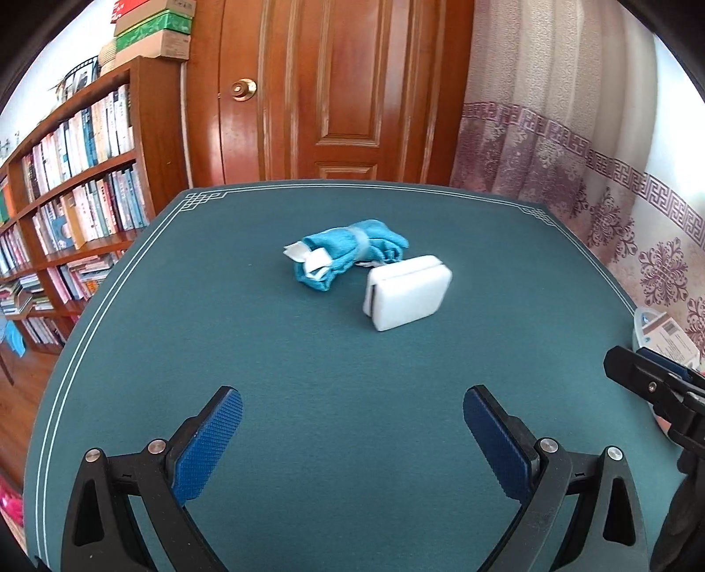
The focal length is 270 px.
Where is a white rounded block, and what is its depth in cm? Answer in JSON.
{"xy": [408, 293], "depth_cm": 18.5}
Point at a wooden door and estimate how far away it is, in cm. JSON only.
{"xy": [335, 88], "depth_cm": 57.4}
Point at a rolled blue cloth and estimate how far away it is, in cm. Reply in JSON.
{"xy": [348, 255], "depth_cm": 22.5}
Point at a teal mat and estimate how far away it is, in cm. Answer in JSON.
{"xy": [309, 352], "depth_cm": 19.0}
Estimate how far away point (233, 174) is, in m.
0.704
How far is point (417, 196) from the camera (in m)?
0.408
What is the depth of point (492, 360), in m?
0.193
